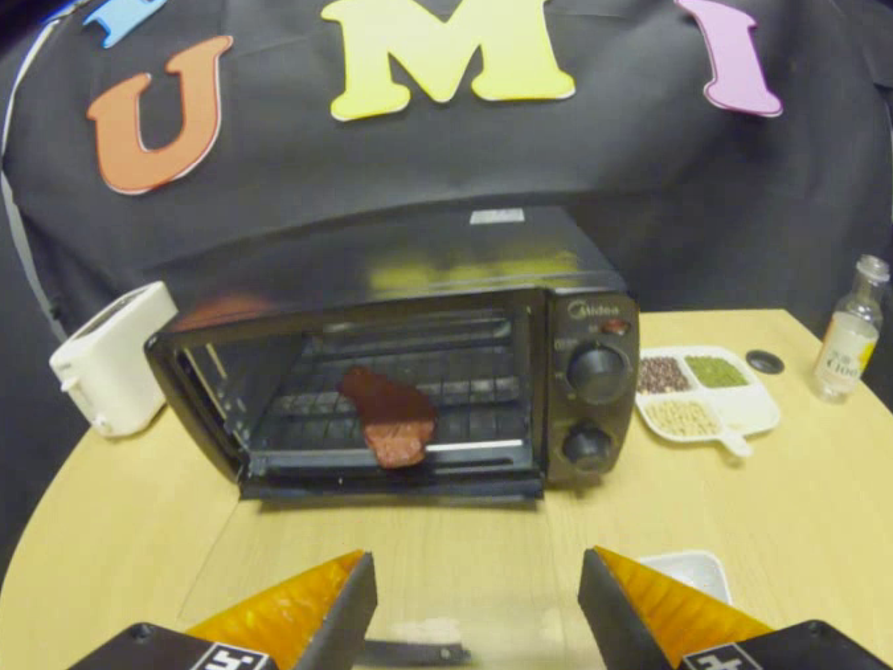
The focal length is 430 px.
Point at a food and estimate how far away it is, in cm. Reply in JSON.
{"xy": [397, 413], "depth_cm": 34.1}
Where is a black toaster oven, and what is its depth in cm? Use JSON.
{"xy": [467, 301], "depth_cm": 23.2}
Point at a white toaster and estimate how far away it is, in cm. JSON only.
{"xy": [121, 396], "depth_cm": 41.5}
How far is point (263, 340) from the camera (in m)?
0.386
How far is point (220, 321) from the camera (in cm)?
24.2
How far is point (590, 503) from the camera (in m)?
0.335
